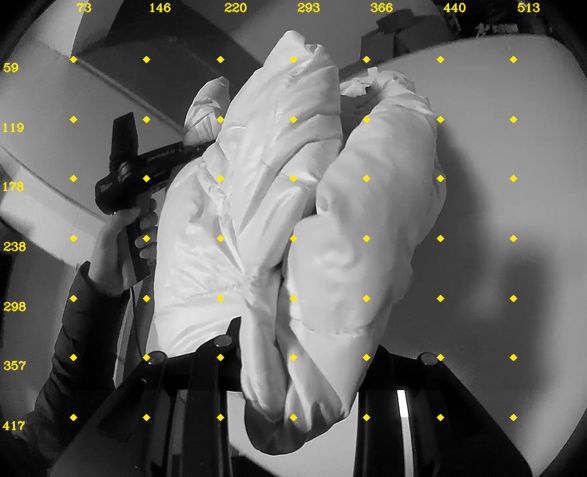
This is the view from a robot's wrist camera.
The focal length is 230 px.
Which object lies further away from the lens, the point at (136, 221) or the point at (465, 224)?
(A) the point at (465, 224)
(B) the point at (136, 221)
B
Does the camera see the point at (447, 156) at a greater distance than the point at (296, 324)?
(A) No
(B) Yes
B
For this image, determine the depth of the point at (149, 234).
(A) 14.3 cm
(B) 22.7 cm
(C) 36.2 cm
B
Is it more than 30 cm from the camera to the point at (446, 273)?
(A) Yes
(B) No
B
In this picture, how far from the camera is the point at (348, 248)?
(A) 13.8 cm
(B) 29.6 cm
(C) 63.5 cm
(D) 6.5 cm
D
